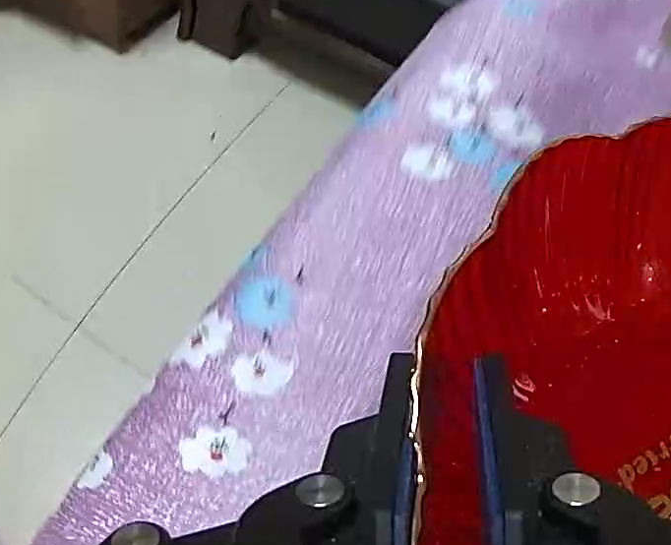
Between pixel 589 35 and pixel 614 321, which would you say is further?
pixel 589 35

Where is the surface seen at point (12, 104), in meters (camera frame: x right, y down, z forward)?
(-0.767, -0.358, 1.223)

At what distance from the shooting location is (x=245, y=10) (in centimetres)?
124.7

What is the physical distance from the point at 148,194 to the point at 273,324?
1.025m

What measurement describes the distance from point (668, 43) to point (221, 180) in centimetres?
96.3

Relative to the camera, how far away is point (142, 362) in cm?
99.1

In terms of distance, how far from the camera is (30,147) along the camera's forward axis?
1.178 metres

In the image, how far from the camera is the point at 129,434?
0.608 ft

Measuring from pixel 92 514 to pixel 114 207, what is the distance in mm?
1047

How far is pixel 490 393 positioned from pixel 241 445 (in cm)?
10.6

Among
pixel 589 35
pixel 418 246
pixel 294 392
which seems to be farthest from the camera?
pixel 589 35

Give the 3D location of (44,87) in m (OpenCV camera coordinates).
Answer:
(-0.701, -0.407, 1.260)

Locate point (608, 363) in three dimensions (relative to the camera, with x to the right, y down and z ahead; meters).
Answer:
(0.074, 0.027, 0.154)

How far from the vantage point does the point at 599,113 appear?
28.9 cm

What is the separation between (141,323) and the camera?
3.367 ft

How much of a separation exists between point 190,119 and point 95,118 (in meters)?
0.218

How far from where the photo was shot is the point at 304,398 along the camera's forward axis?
0.193m

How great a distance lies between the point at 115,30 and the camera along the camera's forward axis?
125.9 cm

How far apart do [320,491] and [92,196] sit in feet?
3.860

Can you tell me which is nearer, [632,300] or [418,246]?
[632,300]

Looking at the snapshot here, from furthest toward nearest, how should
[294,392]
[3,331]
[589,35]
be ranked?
[3,331] → [589,35] → [294,392]

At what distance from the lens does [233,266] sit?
1101 millimetres

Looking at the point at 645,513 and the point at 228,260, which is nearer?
the point at 645,513
